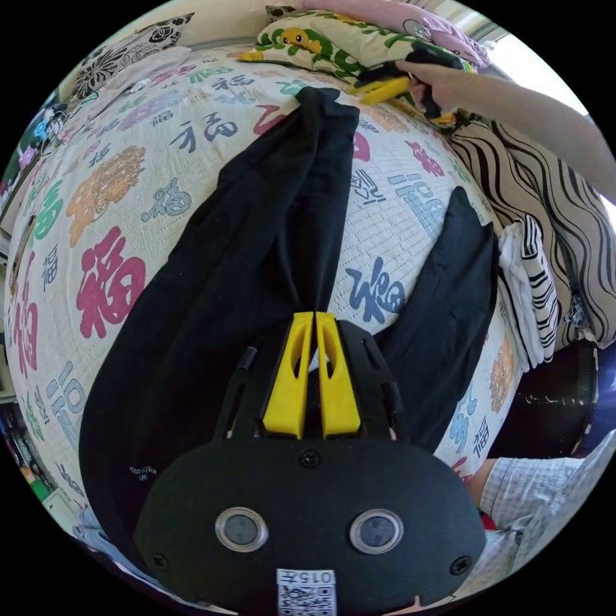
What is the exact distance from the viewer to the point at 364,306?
230mm

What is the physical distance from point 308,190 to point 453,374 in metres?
0.352

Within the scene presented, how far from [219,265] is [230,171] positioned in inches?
5.60

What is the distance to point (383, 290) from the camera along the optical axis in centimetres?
24.2

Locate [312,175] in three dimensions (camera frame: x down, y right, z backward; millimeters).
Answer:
(-176, 4, -217)

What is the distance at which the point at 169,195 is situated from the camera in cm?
19.5

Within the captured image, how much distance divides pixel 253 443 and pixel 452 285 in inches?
14.16

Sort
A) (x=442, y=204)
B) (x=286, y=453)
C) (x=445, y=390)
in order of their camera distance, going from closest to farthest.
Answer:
1. (x=286, y=453)
2. (x=445, y=390)
3. (x=442, y=204)

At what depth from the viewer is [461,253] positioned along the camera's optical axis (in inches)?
12.02

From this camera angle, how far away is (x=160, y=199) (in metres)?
0.191

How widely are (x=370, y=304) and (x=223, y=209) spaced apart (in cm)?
21.1

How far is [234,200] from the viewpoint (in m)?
0.192

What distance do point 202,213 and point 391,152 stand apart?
417 mm

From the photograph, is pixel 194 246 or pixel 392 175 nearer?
pixel 194 246

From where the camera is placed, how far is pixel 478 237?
35.5cm

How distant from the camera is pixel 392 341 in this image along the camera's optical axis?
0.720ft

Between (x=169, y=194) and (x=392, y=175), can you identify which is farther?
(x=392, y=175)

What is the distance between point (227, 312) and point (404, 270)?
0.803ft

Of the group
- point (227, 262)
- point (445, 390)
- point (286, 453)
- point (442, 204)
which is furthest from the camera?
point (442, 204)

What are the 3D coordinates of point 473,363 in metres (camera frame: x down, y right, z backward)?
(0.103, 0.306, -0.261)

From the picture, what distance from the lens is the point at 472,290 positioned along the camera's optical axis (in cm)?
29.0

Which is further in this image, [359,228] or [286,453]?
[359,228]

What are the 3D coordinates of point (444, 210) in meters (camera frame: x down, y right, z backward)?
(-0.224, 0.309, -0.332)
